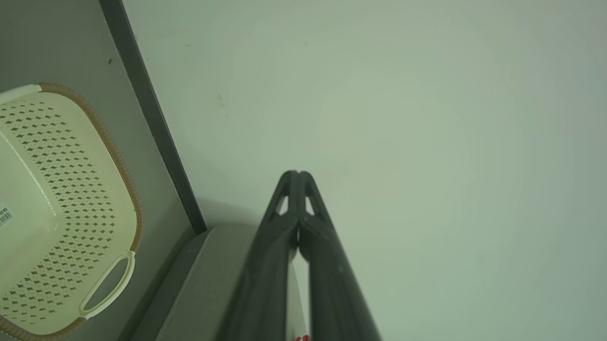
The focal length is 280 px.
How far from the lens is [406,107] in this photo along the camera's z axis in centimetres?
53.5

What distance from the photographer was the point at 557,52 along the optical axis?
44.9cm

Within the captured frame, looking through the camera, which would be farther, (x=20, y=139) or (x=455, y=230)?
(x=455, y=230)

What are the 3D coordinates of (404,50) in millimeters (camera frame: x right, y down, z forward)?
(180, -213, 486)

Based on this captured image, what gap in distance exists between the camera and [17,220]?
0.380m

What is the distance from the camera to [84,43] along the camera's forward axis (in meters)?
0.485

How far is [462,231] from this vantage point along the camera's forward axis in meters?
0.668

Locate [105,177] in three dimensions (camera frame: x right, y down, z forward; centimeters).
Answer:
(-29.2, 1.0, 38.7)

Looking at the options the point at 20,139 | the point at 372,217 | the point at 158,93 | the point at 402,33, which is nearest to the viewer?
the point at 20,139

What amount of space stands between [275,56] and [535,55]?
1.496ft

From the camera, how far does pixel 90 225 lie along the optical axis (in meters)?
0.423

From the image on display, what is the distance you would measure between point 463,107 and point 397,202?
0.248 meters

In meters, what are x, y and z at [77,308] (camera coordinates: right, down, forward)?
(-0.321, 0.198, 0.363)

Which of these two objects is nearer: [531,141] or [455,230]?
[531,141]

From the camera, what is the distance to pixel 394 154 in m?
0.588

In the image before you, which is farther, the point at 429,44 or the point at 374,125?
the point at 374,125

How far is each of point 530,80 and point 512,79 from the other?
0.103ft

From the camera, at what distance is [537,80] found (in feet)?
1.561

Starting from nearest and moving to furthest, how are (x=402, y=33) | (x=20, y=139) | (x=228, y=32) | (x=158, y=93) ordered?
(x=20, y=139) < (x=402, y=33) < (x=228, y=32) < (x=158, y=93)

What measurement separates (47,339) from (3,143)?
0.882ft

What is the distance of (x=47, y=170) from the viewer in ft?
1.248

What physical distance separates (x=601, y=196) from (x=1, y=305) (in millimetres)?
1106

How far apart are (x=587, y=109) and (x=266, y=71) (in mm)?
600
